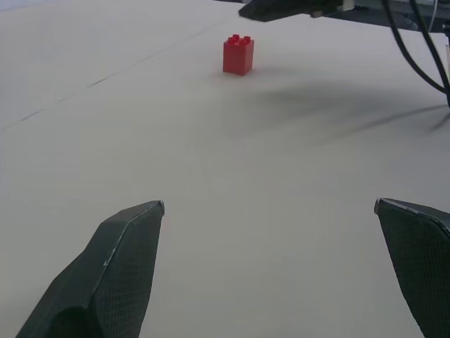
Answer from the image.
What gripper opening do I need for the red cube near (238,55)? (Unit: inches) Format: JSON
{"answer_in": 1.5}
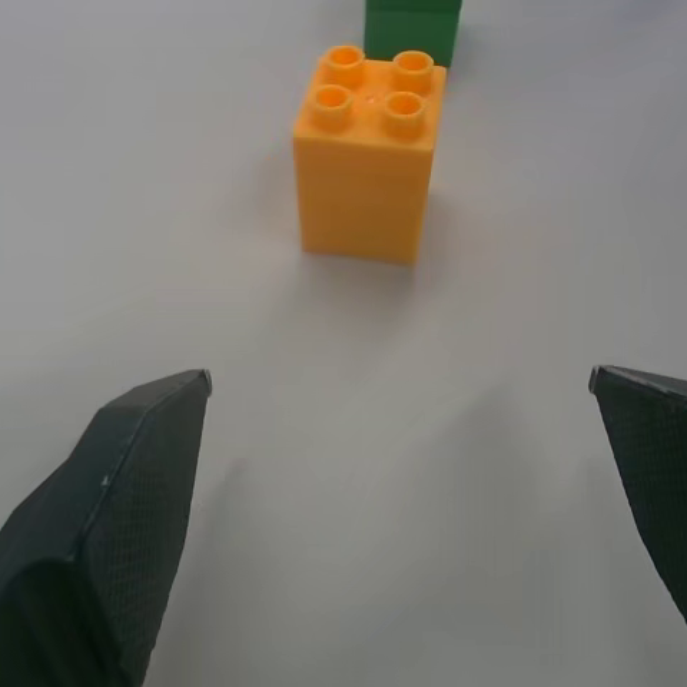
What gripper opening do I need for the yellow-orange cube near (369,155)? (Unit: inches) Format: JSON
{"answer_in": 1.2}
